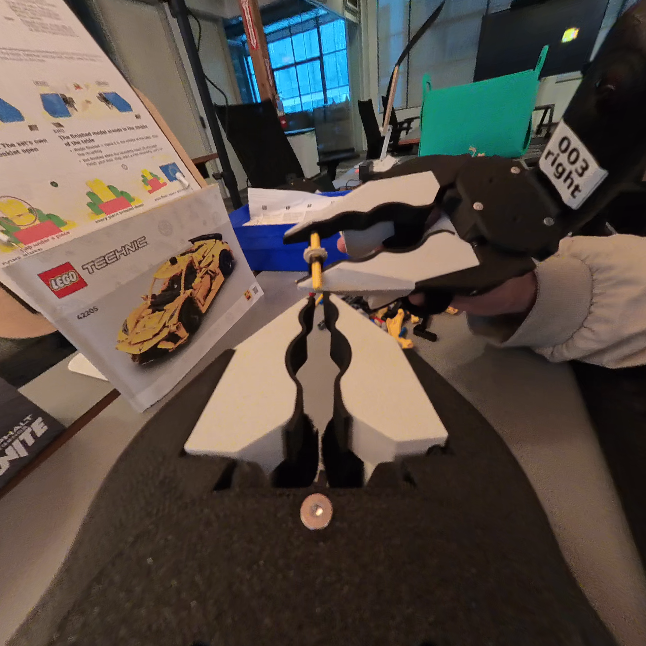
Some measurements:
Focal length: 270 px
less depth (point <611, 341> vs point <313, 151>) = point <611, 341>
point <28, 263> ↔ point <611, 341> distance (centimetres) = 50
depth to point <28, 263> (centimetres) = 23
